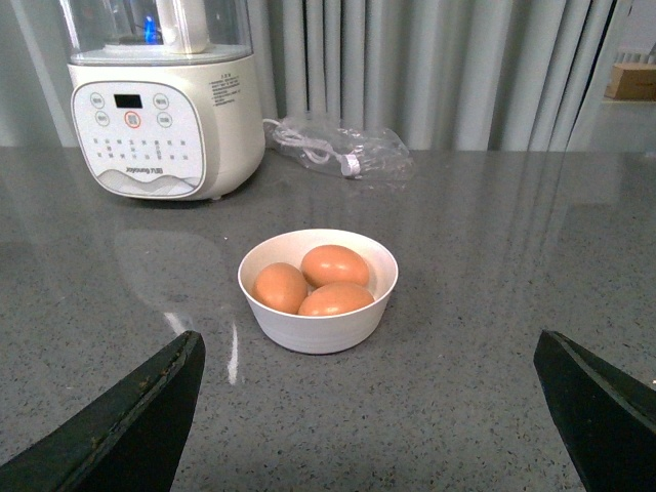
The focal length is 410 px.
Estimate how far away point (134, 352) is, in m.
0.297
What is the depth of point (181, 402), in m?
0.089
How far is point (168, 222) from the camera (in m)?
0.483
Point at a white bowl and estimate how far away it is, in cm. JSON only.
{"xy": [320, 334], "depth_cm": 27.2}
